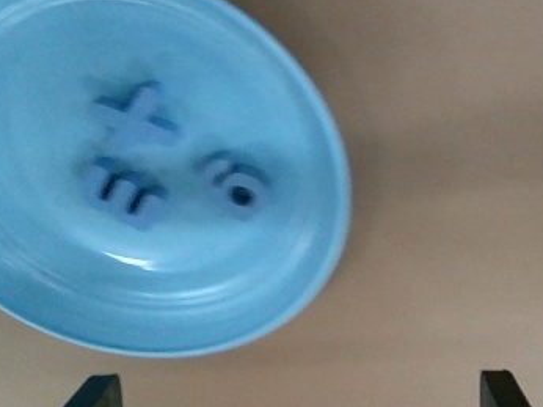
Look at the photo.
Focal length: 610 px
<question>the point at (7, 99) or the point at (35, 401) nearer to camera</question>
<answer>The point at (7, 99) sits closer.</answer>
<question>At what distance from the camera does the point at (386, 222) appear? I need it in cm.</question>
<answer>Depth: 28.7 cm.</answer>
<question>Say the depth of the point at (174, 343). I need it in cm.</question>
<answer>Somewhere near 32.3 cm.</answer>
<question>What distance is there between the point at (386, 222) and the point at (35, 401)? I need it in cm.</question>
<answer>Estimated: 25.1 cm.</answer>
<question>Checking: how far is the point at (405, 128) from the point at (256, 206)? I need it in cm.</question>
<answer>About 7.5 cm, straight-line.</answer>
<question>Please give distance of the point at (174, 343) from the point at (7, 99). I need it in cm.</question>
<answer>About 14.2 cm, straight-line.</answer>
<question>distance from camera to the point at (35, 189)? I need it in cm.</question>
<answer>29.6 cm.</answer>
